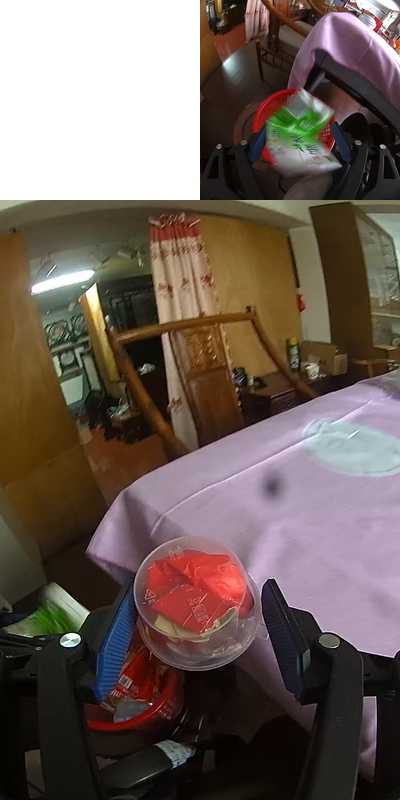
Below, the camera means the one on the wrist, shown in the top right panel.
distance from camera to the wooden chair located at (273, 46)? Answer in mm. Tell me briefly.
Estimated at 485 mm.
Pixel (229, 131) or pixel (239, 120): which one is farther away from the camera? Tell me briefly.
That's pixel (229, 131).
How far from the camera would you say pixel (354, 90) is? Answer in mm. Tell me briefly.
I'd say 206 mm.
